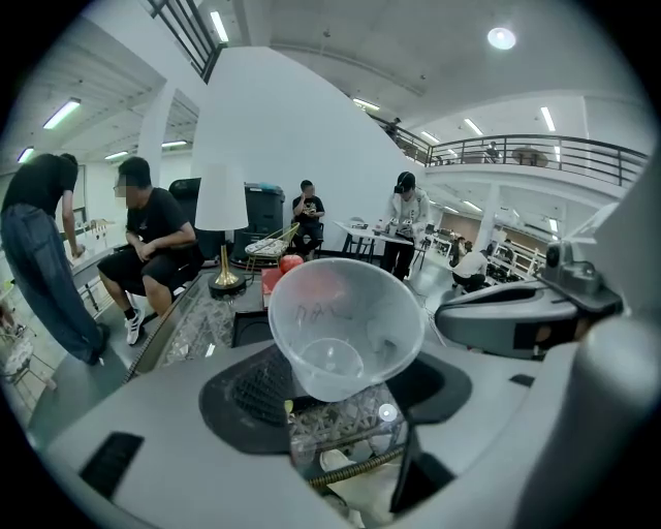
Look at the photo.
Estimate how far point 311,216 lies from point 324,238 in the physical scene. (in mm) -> 588 millimeters
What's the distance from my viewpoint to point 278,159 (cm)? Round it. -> 206 centimeters
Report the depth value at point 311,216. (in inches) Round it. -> 89 inches
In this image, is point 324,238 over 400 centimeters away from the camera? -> no
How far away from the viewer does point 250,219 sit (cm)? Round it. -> 167 centimeters
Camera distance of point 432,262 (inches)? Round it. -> 152 inches
